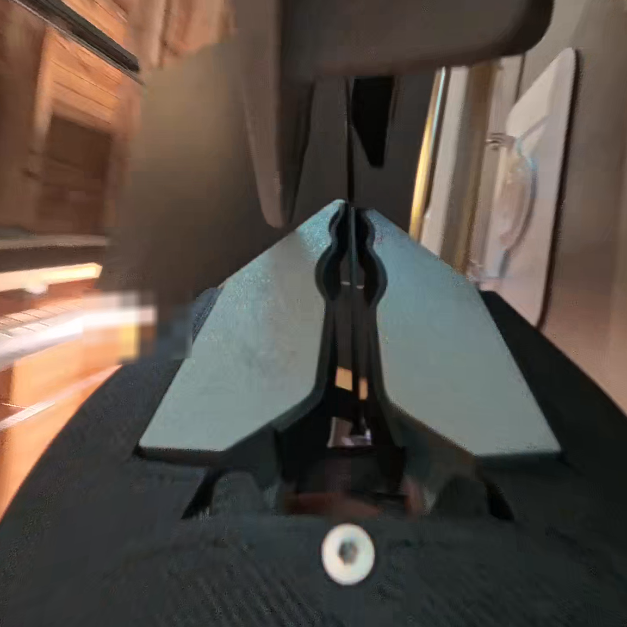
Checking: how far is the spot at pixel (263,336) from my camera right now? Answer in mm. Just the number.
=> 86
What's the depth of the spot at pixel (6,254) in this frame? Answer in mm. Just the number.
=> 2567
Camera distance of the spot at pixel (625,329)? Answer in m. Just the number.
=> 0.203
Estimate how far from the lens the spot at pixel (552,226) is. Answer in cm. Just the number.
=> 29.1
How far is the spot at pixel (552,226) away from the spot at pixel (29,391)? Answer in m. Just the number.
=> 4.338
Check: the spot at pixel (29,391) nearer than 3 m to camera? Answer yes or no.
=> No.
